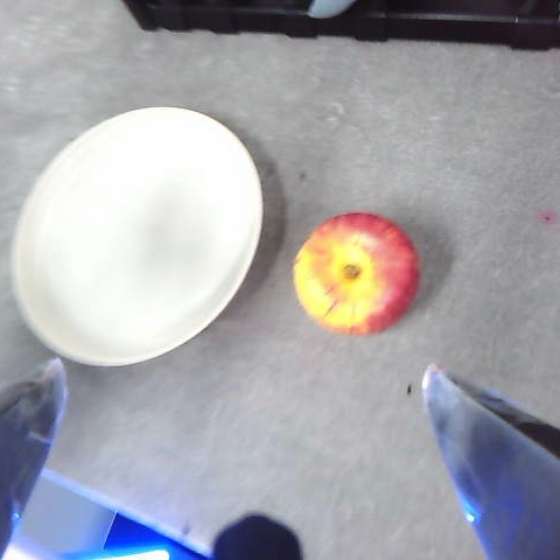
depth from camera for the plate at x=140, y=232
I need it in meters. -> I'd say 0.411 meters.
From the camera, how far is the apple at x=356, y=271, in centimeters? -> I'd estimate 28.7 centimeters.
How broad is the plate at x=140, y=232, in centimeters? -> 20.4 centimeters wide.
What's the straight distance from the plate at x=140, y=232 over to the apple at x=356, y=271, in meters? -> approx 0.192 meters
